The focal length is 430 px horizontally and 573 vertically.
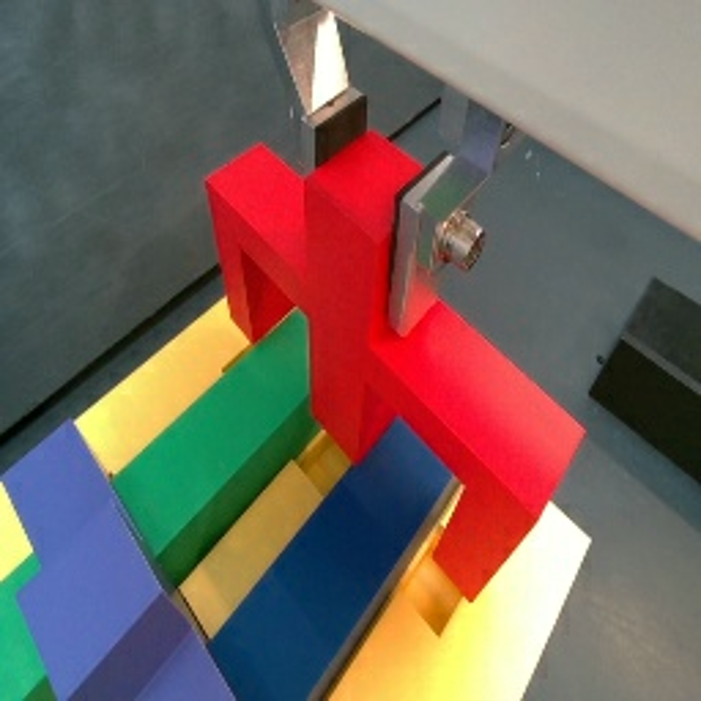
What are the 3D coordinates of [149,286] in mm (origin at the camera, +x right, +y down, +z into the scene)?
(-152, -40, 336)

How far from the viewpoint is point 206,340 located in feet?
0.870

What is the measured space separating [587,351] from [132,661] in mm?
342

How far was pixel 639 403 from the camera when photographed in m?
0.293

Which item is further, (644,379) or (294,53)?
(644,379)

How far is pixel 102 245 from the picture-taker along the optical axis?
1.040 ft

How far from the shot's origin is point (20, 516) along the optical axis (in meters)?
0.165

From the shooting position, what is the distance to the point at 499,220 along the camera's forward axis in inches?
16.42

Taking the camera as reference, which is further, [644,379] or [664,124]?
[644,379]

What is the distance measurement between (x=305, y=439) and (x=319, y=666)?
95 mm

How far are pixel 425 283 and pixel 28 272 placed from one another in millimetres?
290

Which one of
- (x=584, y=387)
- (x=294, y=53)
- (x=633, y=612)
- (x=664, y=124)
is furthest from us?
(x=584, y=387)

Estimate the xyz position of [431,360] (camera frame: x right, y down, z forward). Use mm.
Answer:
(29, 2, 140)

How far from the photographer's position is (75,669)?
0.370 ft

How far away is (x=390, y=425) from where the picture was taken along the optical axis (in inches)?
8.11

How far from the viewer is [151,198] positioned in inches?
13.24

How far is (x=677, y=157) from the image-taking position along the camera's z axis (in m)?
0.056

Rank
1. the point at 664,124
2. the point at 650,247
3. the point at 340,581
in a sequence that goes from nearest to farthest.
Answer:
the point at 664,124
the point at 340,581
the point at 650,247

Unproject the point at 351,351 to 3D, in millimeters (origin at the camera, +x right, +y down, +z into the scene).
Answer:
(3, 0, 151)

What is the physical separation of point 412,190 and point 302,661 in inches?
5.08

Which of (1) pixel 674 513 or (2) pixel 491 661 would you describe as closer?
(2) pixel 491 661

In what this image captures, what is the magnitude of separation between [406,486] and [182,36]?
0.326m

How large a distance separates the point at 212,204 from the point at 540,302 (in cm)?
29.0
